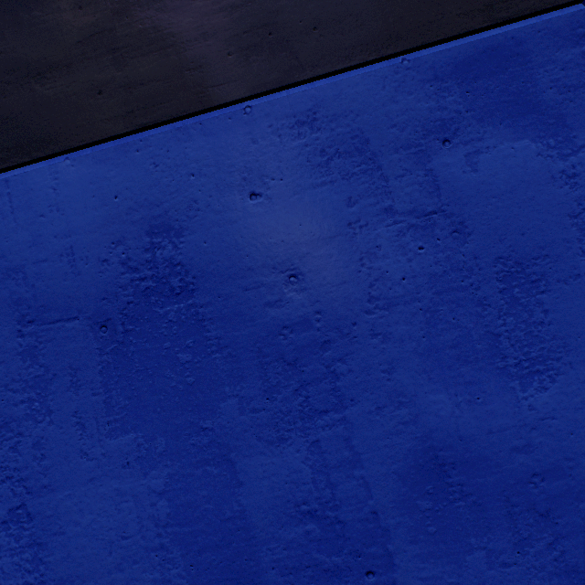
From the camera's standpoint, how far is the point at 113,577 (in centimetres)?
151

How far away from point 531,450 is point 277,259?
1.57 meters

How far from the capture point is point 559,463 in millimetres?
1419

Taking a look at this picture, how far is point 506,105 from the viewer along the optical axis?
151 centimetres

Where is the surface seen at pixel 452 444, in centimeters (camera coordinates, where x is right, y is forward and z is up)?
(79, 145, -75)

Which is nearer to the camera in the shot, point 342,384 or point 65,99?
point 342,384

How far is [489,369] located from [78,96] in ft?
8.68

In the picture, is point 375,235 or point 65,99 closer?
point 375,235

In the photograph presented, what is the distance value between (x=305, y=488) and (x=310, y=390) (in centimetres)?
49

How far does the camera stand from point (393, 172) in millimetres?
1527

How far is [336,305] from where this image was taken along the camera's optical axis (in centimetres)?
151

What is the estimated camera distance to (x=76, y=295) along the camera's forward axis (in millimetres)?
1587

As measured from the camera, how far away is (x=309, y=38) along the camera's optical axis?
1585mm

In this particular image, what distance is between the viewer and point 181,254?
1.57 metres

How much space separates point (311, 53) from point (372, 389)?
71.4 inches

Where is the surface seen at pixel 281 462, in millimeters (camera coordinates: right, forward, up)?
(-58, 1489, -868)

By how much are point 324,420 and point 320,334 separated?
1.44ft

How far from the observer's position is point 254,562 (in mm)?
1474

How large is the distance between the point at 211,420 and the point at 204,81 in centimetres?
182

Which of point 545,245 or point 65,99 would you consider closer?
point 545,245

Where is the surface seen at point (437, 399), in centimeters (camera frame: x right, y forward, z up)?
(72, 146, -54)
